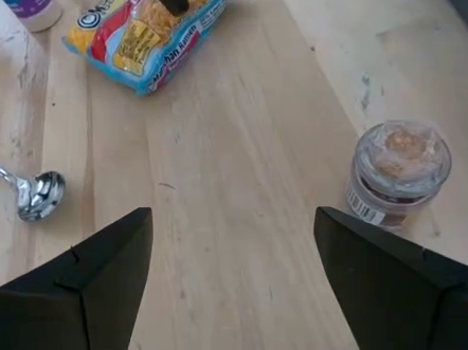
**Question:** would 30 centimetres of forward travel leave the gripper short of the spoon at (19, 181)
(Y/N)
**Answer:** N.

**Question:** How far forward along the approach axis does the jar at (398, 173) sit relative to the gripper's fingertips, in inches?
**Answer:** Approximately 1.6 inches.

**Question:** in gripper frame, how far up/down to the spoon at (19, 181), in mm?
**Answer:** 55 millimetres down.

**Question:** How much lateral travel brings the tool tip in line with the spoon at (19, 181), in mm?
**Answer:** 156 millimetres to the left.

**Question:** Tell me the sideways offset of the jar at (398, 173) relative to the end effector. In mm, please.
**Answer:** 75 millimetres to the right.

